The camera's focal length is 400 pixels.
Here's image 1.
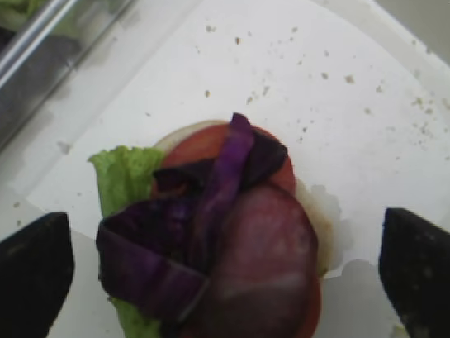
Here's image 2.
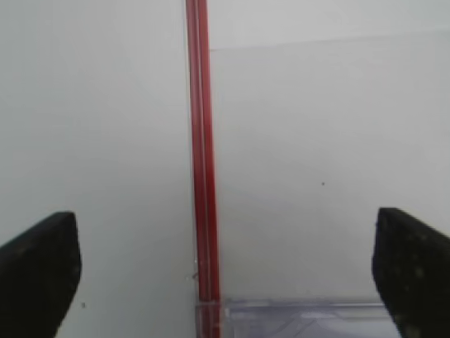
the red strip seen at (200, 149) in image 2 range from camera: 203 millimeters
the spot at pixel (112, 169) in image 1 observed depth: 156 millimeters
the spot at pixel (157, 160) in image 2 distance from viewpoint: 206 millimeters
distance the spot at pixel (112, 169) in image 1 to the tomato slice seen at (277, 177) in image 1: 64 millimeters
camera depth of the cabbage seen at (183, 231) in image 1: 135 millimeters
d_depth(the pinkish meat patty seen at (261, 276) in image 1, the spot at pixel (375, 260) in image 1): 36 millimeters
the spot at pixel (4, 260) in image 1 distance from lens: 85 millimeters
